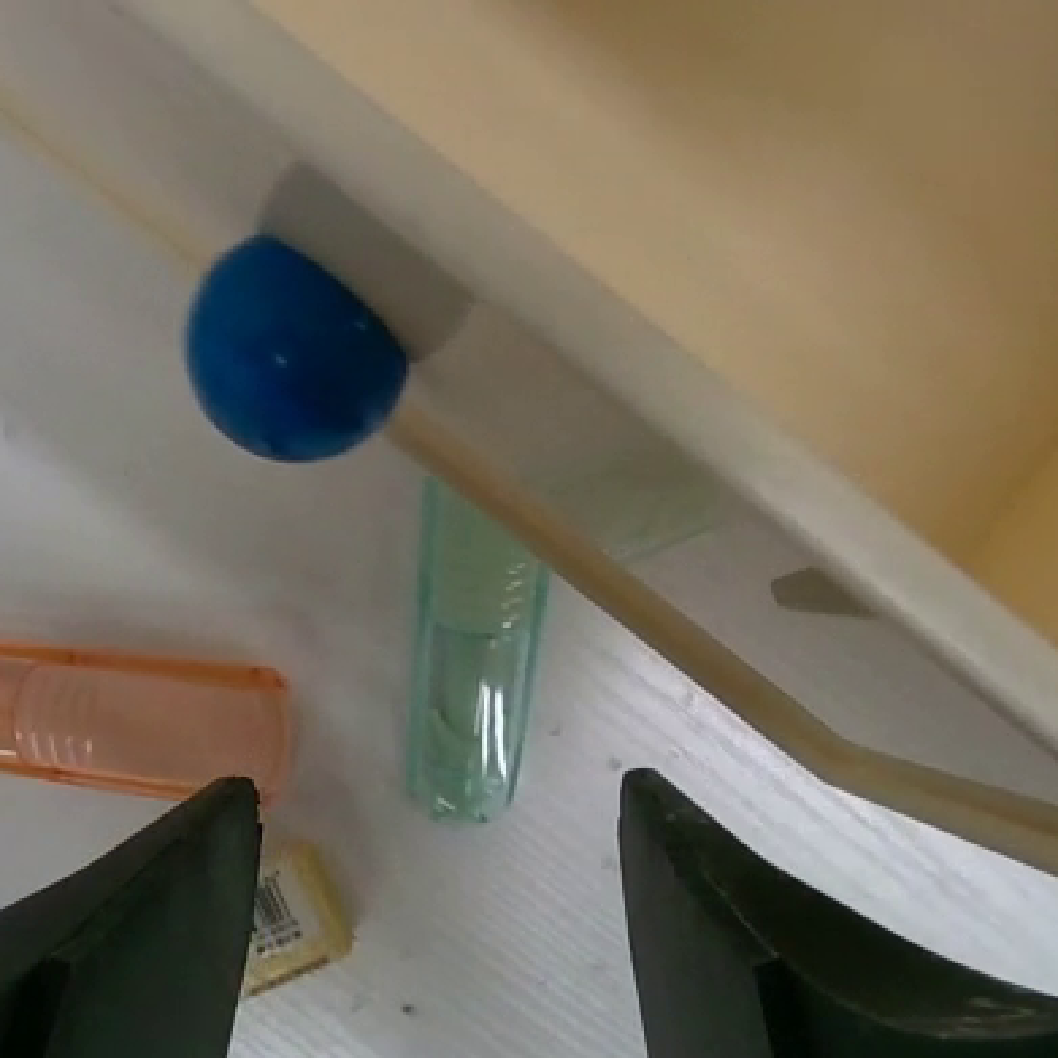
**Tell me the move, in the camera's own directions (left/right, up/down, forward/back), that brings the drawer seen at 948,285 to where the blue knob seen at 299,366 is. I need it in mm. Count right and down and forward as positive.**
-76, 26, -56

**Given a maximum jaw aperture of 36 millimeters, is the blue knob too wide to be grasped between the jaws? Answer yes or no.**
no

